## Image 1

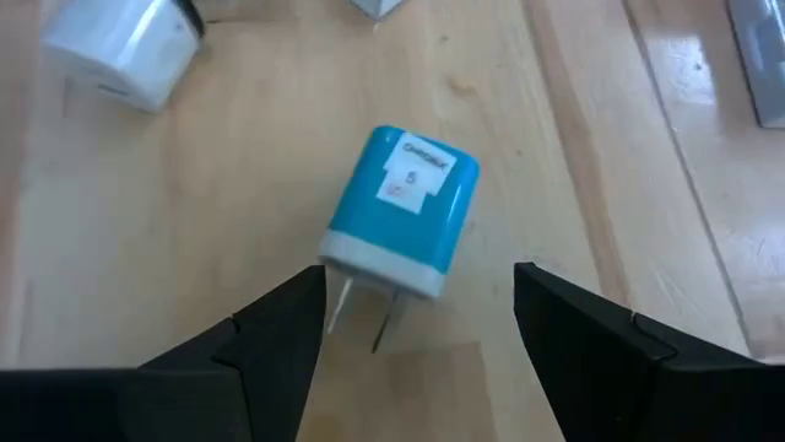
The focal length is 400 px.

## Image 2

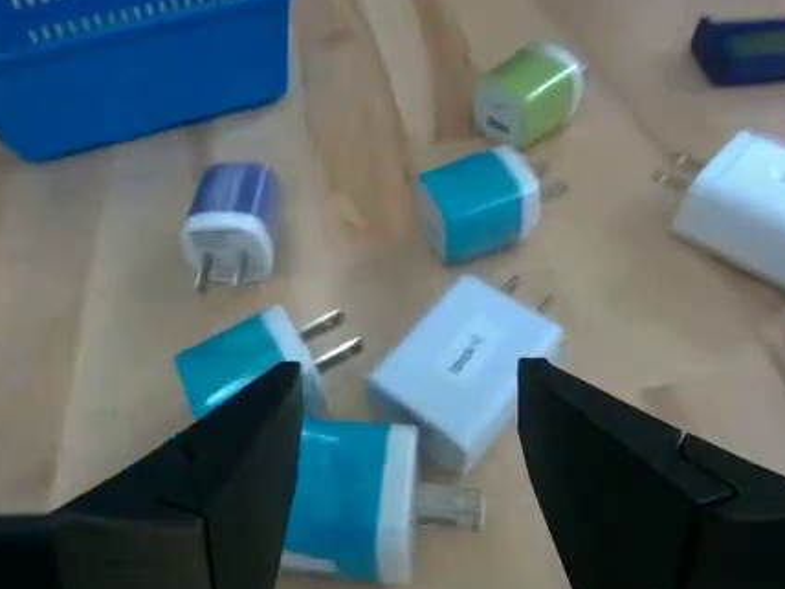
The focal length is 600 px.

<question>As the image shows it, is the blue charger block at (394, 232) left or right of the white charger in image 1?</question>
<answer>right</answer>
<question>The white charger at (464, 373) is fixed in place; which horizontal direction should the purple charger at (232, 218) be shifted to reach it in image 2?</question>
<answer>right</answer>
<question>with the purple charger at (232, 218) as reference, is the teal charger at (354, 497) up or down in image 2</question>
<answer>down</answer>
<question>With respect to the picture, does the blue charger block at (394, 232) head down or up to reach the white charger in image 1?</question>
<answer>up</answer>
